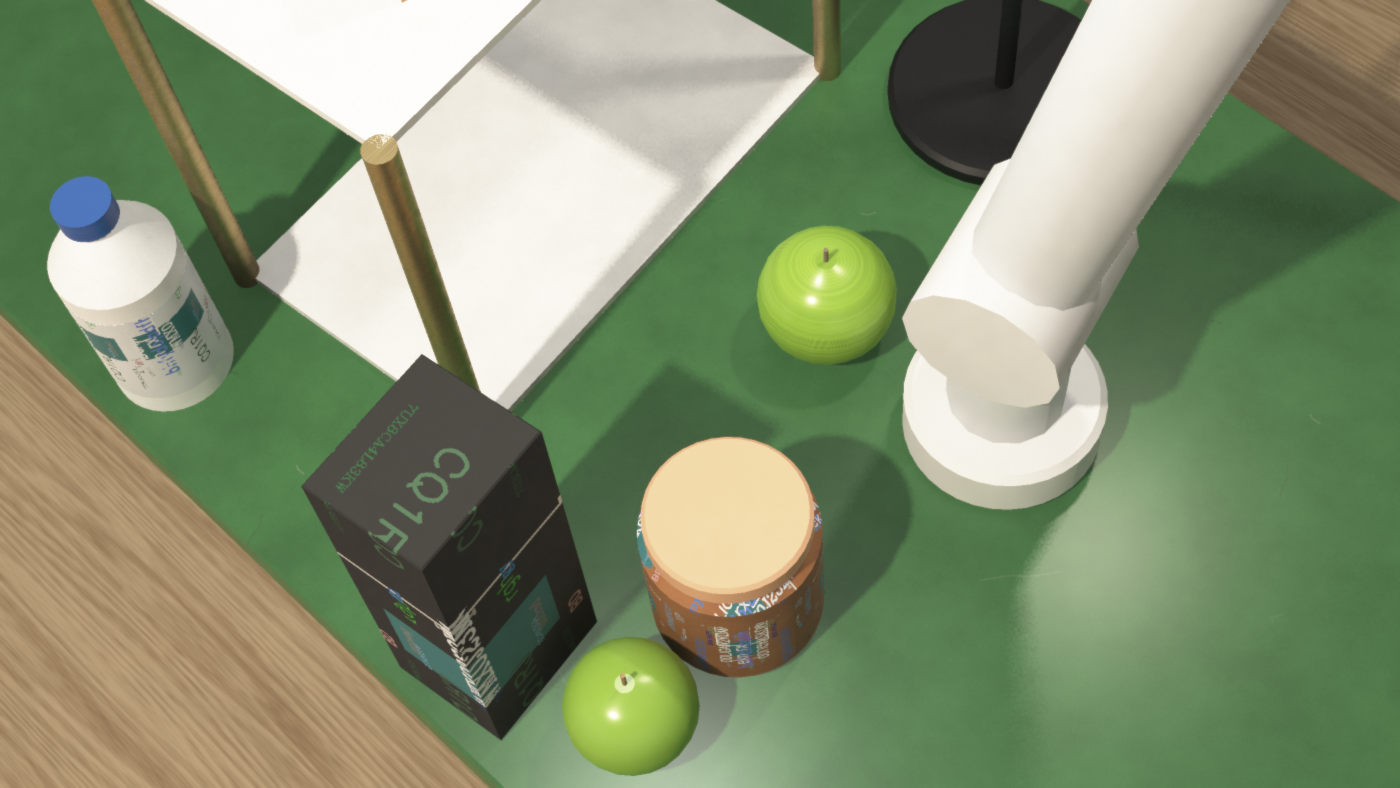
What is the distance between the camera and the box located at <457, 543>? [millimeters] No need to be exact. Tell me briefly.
The box located at <457, 543> appears at a camera distance of 804 mm.
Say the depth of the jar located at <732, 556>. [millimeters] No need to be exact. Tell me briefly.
Along the camera's viewing axis, the jar located at <732, 556> is 895 mm out.
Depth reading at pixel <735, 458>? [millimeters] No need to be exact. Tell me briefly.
The range from the camera to pixel <735, 458> is 919 mm.
